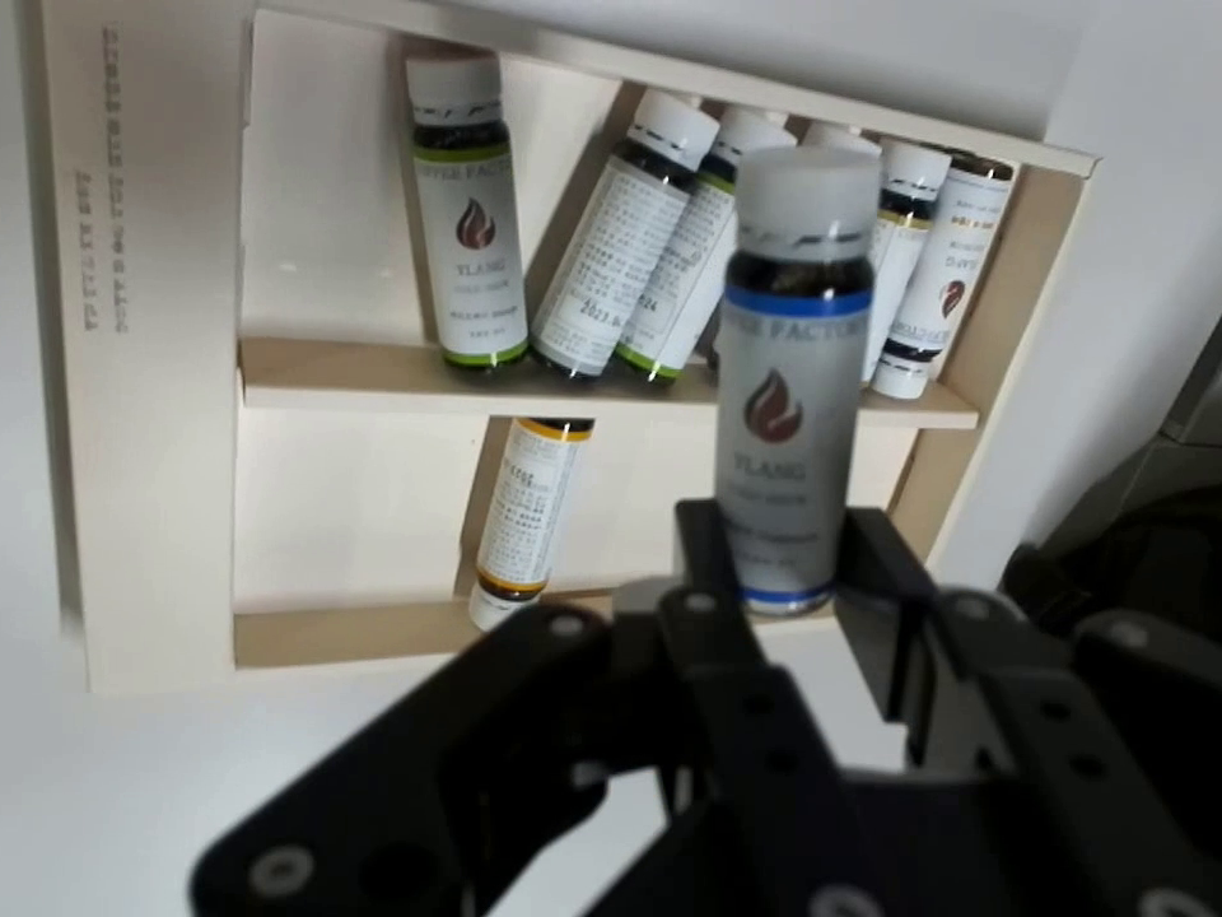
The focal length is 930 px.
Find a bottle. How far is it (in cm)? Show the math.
Location: (788, 369)
Edges: (755, 614), (817, 143)
Size in pixels = √((817 - 755)² + (614 - 143)²) = 475 px
Real size ≈ 7.6 cm
Depth = focal length × real size / size in pixels = 930 × 7.6 / 475 = 14.9 cm
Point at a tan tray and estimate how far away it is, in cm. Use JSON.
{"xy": [155, 382], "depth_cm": 21.7}
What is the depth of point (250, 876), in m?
0.08
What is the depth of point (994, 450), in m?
0.38
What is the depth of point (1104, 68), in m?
0.31
